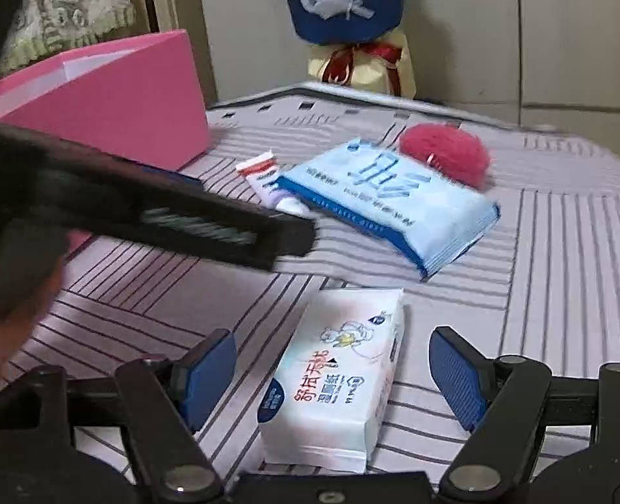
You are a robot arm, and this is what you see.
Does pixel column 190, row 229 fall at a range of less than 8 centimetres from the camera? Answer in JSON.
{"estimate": false}
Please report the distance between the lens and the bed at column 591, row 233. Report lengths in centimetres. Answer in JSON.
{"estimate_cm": 26.7}
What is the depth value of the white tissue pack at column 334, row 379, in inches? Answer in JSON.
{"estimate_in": 6.9}
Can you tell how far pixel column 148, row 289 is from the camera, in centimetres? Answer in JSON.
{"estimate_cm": 27.5}
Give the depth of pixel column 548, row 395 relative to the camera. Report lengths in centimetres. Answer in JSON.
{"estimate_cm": 8.3}
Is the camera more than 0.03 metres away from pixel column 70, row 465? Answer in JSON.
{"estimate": true}
